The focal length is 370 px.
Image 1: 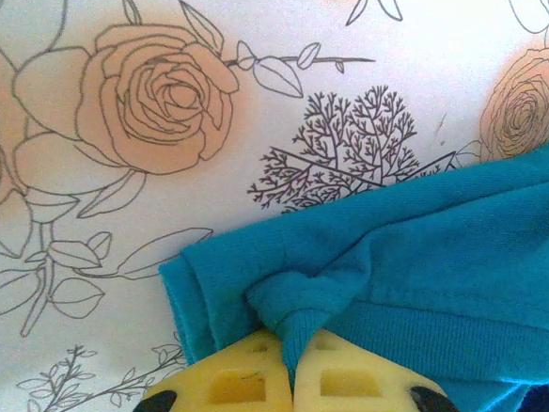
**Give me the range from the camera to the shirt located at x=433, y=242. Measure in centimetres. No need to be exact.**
10 cm

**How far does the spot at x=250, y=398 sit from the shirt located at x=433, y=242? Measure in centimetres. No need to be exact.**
6 cm

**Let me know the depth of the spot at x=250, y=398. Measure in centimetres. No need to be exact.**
7 cm

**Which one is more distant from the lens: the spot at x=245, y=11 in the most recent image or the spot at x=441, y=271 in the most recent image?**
The spot at x=441, y=271 in the most recent image

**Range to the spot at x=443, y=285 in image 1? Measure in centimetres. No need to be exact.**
10 cm

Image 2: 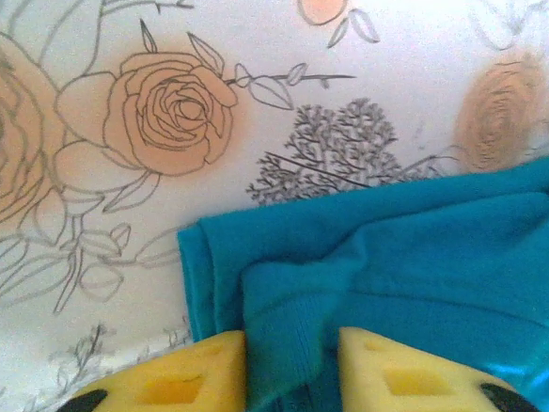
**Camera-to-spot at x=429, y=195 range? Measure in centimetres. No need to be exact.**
11 cm

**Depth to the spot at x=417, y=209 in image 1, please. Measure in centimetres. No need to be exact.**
10 cm

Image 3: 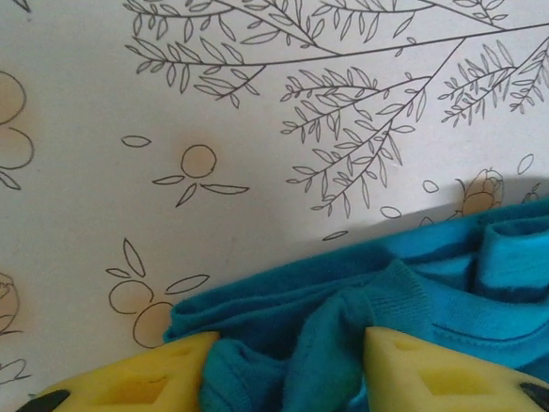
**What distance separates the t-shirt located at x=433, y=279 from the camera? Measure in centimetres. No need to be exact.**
11 cm

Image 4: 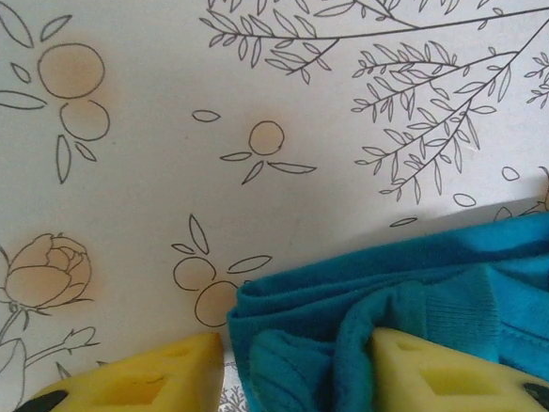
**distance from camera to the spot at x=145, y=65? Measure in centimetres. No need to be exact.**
8 cm

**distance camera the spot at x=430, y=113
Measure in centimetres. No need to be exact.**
9 cm

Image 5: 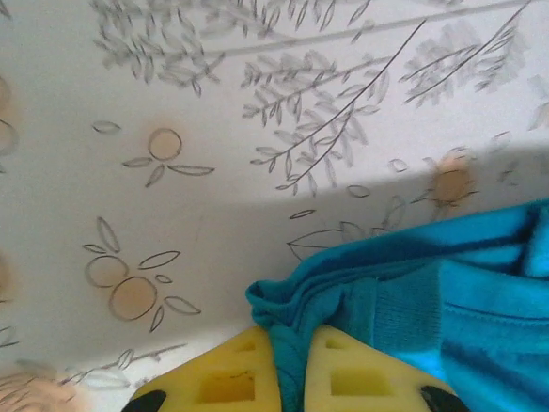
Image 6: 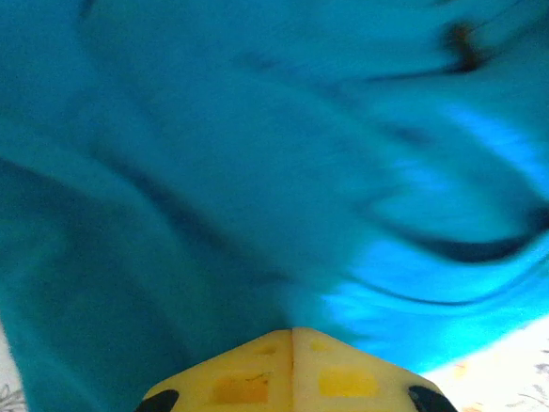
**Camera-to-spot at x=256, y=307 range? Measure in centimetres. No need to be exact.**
11 cm

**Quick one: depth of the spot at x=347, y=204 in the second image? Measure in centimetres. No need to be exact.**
10 cm

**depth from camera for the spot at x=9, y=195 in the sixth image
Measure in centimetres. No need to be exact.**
9 cm

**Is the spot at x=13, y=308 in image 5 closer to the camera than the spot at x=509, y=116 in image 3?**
Yes

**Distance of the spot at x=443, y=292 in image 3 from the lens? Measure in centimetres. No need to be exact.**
10 cm

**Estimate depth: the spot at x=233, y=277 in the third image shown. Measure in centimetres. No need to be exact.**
10 cm

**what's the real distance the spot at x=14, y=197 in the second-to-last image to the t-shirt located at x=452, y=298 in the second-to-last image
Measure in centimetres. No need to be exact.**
12 cm

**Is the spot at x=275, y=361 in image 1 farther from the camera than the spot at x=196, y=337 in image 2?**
No

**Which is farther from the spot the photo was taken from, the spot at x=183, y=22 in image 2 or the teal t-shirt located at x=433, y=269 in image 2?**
The teal t-shirt located at x=433, y=269 in image 2

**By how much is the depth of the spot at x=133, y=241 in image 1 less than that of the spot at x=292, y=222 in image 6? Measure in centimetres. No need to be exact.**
3 cm

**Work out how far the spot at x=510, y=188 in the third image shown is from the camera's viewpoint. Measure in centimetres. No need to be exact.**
12 cm

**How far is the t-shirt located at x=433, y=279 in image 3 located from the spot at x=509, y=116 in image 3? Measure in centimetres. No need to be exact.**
6 cm

